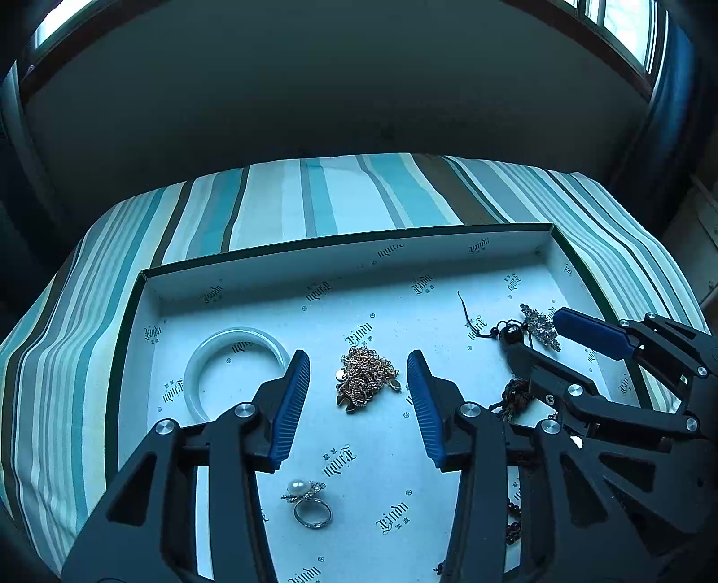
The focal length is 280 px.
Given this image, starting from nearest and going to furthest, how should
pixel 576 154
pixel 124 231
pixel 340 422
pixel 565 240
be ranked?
pixel 340 422 < pixel 565 240 < pixel 124 231 < pixel 576 154

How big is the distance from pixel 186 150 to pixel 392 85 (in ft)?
1.26

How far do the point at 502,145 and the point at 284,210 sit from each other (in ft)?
1.66

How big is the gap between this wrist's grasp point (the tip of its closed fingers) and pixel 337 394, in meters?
0.03

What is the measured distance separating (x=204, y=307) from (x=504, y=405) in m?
0.20

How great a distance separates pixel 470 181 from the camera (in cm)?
31.7

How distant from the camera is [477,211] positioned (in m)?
0.27

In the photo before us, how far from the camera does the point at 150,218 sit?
0.867ft

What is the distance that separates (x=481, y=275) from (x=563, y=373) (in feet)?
0.38

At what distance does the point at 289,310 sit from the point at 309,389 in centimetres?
5.5

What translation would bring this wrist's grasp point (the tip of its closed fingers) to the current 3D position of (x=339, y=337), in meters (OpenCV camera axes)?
(-0.011, -0.006, 0.034)

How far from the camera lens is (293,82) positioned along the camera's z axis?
35.0 centimetres

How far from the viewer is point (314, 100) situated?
1.243 feet

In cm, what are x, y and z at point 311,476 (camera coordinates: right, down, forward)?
(-2.4, 9.4, 11.6)

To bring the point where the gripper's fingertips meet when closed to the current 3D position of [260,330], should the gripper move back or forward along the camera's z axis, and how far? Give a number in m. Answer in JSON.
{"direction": "forward", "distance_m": 0.026}

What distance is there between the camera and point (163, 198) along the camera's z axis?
28.7 cm

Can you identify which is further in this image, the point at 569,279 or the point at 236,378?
the point at 569,279

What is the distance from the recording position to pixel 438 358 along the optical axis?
158 millimetres

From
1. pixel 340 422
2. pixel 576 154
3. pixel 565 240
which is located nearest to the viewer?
pixel 340 422

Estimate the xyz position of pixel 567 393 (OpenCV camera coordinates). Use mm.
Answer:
(84, 41, 81)

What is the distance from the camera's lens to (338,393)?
0.472 ft

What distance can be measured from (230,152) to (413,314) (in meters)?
0.44

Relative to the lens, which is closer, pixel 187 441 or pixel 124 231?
pixel 187 441

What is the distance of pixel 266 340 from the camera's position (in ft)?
0.49

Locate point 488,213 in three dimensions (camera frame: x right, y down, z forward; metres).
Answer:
(0.144, -0.086, 0.275)

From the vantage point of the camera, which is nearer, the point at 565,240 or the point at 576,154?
the point at 565,240

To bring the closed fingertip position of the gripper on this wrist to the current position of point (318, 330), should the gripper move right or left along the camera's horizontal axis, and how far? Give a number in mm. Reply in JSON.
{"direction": "left", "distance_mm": 24}
